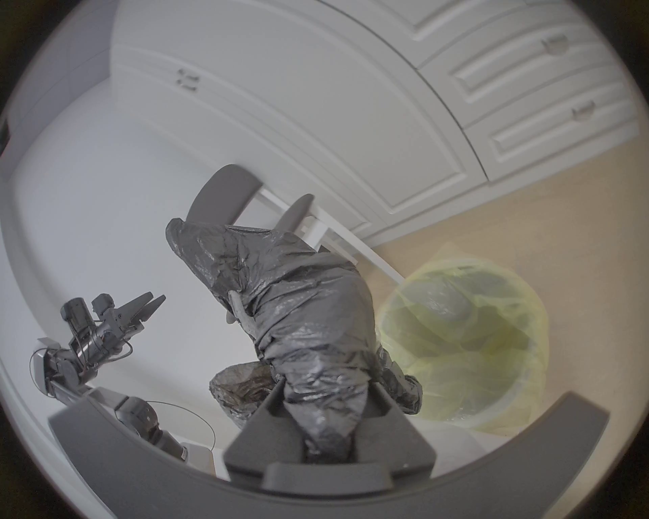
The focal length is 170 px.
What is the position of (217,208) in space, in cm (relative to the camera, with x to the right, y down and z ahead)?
(-44.4, -21.3, 64.2)

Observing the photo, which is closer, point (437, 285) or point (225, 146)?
point (437, 285)

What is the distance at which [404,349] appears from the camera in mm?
235

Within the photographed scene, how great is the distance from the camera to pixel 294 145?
1.693 ft

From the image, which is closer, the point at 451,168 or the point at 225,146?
the point at 451,168

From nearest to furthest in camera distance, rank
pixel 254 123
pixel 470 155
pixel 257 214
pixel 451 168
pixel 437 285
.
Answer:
1. pixel 437 285
2. pixel 470 155
3. pixel 451 168
4. pixel 254 123
5. pixel 257 214

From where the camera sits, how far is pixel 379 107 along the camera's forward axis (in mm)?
346

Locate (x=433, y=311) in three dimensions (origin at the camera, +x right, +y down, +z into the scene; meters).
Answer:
(0.165, 0.078, 0.234)

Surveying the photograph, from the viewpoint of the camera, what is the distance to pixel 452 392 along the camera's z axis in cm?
13.8

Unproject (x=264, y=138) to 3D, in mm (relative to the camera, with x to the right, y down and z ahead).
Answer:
(-210, -424, 515)

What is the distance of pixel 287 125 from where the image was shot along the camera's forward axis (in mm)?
458

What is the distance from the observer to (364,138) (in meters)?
0.43

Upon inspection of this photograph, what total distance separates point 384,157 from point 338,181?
0.18 metres

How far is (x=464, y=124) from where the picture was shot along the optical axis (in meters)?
0.29

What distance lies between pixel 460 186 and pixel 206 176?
1.25 meters

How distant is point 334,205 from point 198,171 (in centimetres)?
87.6

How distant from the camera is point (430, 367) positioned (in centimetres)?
18.7

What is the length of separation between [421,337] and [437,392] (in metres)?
0.10

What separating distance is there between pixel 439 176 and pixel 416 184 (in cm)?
7.8

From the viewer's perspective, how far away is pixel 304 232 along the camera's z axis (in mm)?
423

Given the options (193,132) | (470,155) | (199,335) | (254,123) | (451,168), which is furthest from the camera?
(199,335)

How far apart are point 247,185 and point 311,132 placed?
0.35 meters
